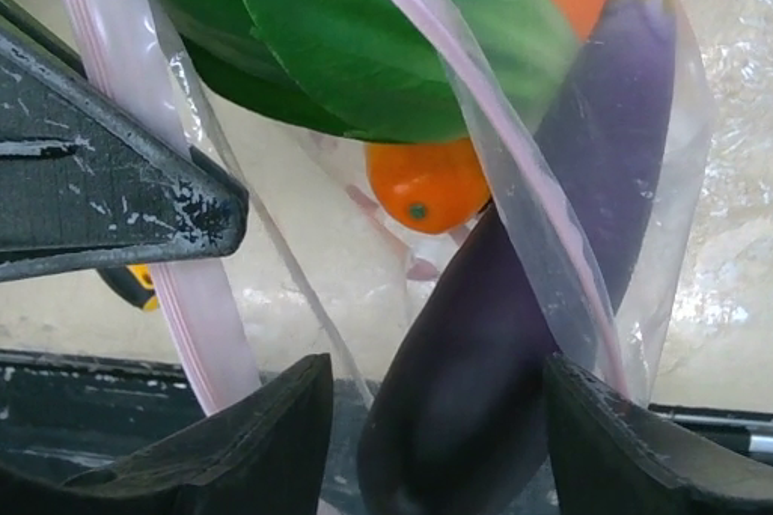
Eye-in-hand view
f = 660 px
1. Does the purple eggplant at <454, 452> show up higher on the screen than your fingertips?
No.
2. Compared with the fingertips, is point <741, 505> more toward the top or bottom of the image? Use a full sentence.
Point <741, 505> is closer to the bottom edge than the fingertips.
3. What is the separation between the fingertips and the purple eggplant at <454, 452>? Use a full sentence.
From the end effector fingertips to the purple eggplant at <454, 452> it is 18 millimeters.
